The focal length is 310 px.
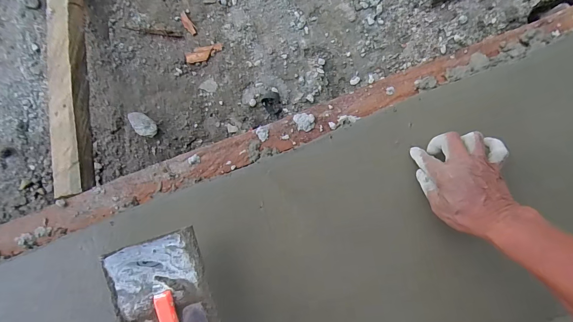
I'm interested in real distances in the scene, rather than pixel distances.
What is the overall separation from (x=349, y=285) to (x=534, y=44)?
46.6cm

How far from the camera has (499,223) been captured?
0.335 metres

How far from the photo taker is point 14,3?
2.400 ft

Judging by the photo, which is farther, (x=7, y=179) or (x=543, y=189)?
(x=7, y=179)

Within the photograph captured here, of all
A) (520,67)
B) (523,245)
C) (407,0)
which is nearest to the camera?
(523,245)

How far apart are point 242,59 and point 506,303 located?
677 millimetres

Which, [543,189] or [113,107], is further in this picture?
[113,107]

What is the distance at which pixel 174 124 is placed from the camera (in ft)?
2.495

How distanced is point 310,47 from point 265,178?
42.9cm

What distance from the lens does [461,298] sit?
0.436 metres

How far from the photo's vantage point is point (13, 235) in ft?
1.679

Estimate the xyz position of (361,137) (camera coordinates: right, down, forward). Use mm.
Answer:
(110, -34, 455)

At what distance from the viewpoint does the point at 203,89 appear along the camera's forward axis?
2.468ft

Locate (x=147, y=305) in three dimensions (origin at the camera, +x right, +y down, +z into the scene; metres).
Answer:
(-0.164, 0.170, 0.368)

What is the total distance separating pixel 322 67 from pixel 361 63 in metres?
0.094

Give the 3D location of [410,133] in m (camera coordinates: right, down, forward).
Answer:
(0.180, -0.040, 0.452)

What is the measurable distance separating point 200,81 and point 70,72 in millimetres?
258

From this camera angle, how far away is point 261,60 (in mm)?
743

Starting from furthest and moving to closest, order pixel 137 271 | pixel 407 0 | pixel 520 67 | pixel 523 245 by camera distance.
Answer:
pixel 407 0
pixel 520 67
pixel 137 271
pixel 523 245

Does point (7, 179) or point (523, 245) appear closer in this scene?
point (523, 245)

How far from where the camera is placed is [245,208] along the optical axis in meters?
0.459

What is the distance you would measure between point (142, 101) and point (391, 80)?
576 mm

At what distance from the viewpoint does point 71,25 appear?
2.038 feet
